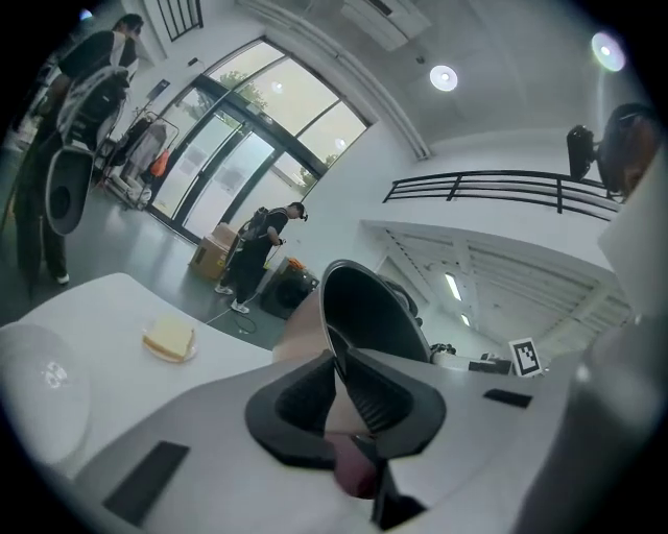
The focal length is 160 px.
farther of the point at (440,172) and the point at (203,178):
point at (440,172)
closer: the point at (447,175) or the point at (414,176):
point at (447,175)
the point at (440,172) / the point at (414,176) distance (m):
0.66
